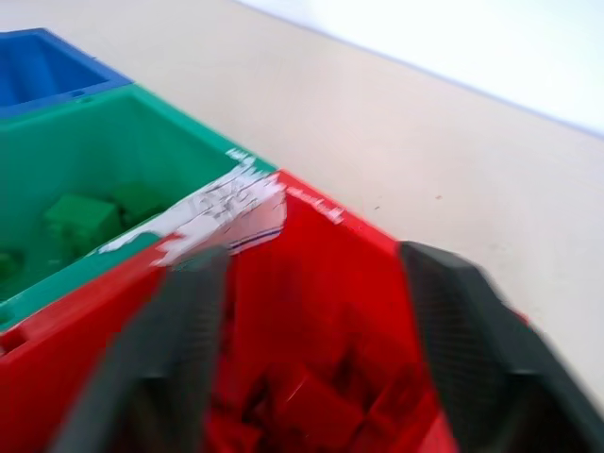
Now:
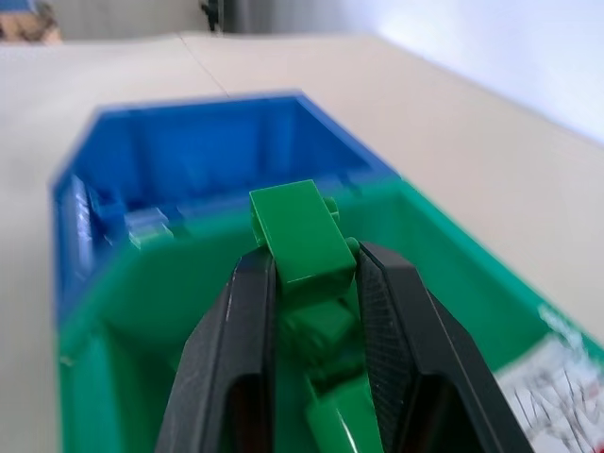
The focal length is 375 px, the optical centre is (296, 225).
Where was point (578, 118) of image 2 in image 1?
[346, 33]
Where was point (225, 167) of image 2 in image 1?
out of view
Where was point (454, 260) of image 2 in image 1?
[177, 137]
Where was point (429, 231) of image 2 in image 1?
[157, 119]
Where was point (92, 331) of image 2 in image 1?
out of view
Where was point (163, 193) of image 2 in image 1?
out of view
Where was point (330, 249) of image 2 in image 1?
moved
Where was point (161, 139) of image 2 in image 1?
out of view
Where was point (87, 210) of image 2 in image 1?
out of view
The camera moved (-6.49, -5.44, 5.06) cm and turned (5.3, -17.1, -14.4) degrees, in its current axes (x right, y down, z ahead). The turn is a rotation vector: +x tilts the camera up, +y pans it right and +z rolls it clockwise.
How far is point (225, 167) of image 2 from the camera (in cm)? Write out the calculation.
Match in image 1: out of view, so can't triangulate
Depth ≈ 28.4 cm
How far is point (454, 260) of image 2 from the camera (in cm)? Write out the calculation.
Match in image 1: (177, 137)
Lens distortion: small
Corrected for the turn = (177, 137) rotated by (-5.3, 17.1, 14.4) degrees = (312, 164)
Parallax in x = 312 - 454 = -142 px
Pixels from centre = 312 - 296 = 16 px
Depth = (focal length · move right - pixels from centre · move ahead) / parallax = (375 · (-6.49) - 16 · 5.06) / (-142) = (-2433.75 - 80.96) / (-142) = -2514.71 / (-142) = 17.7 cm
